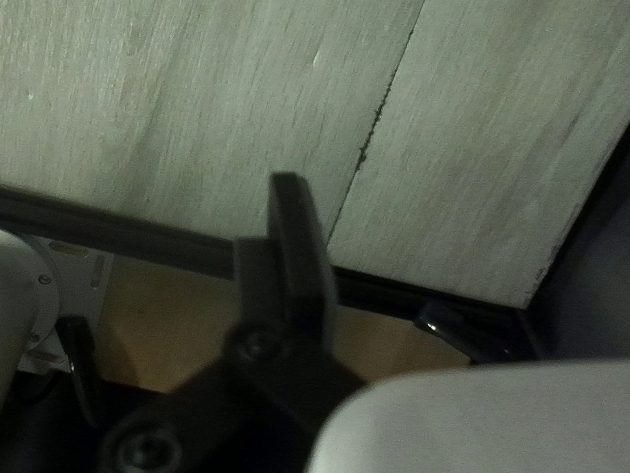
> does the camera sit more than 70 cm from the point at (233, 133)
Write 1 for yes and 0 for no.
0
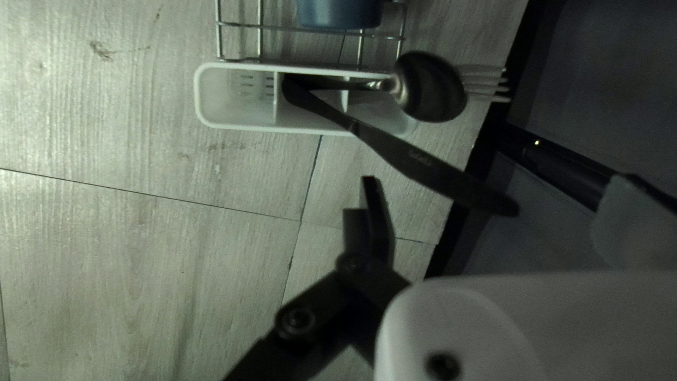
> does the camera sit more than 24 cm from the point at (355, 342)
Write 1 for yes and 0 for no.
0
